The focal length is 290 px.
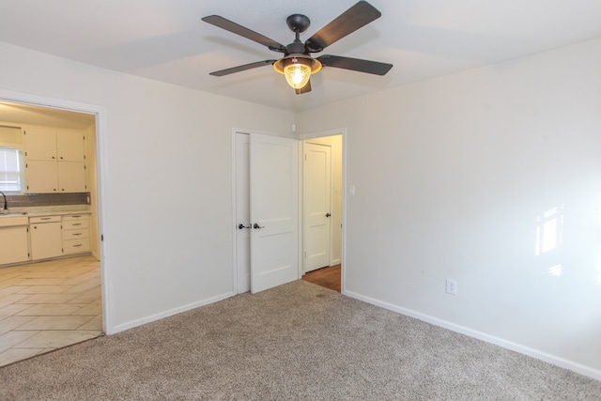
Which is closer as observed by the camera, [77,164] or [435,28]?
[435,28]

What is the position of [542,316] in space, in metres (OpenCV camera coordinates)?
(1.97, 0.95, 2.36)

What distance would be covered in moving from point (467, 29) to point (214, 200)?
2885 millimetres

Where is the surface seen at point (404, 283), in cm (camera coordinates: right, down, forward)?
(114, 91, 319)

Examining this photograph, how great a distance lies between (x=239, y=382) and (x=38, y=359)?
5.62 ft

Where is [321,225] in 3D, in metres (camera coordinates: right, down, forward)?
(0.35, 0.42, 4.80)

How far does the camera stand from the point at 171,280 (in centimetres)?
316

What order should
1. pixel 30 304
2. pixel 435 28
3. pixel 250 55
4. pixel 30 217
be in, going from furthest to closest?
pixel 30 217, pixel 30 304, pixel 250 55, pixel 435 28

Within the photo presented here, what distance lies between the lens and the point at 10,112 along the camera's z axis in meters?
4.26

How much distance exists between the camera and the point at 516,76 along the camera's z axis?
2.41m

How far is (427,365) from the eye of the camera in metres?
2.28

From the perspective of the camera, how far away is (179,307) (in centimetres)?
323

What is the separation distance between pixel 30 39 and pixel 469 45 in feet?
10.7

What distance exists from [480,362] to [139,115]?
3.76 m

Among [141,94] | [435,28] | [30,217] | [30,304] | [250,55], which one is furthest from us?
[30,217]

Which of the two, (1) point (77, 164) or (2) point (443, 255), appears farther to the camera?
(1) point (77, 164)

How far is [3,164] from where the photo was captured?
202 inches

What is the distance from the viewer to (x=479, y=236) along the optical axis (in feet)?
8.75

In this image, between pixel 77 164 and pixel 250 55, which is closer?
pixel 250 55

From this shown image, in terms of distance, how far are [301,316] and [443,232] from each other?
1.71 meters

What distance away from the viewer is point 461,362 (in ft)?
7.64

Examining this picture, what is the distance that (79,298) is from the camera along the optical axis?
365 cm

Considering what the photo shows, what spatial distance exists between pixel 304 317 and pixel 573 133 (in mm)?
2820
